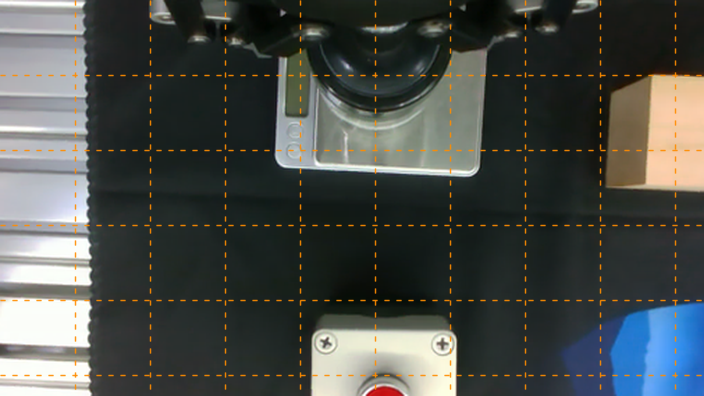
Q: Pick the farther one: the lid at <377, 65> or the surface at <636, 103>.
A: surface at <636, 103>
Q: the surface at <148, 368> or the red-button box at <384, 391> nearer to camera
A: red-button box at <384, 391>
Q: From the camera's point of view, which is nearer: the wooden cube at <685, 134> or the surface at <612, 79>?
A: wooden cube at <685, 134>
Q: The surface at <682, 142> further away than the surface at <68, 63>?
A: no
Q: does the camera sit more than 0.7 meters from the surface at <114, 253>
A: no
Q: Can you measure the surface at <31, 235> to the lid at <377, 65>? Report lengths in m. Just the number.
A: 0.291
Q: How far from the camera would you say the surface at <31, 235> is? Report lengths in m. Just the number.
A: 0.409
